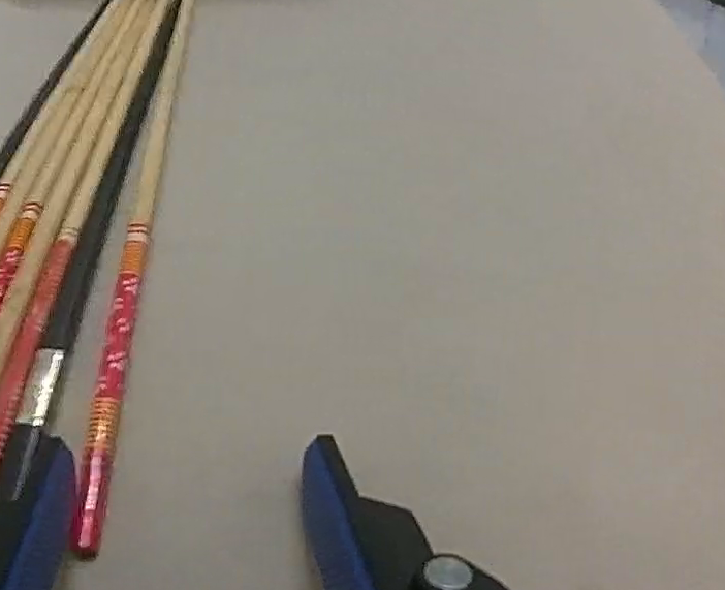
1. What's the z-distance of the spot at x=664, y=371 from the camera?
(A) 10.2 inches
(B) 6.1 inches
B
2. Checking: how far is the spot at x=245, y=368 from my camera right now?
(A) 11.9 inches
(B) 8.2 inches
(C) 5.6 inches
C
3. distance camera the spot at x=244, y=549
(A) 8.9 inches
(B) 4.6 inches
B
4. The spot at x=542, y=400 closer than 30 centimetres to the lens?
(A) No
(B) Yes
B
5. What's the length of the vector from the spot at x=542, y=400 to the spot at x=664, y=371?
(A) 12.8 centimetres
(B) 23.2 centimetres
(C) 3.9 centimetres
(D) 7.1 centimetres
C
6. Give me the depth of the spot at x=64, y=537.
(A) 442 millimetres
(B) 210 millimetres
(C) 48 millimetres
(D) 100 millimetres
D
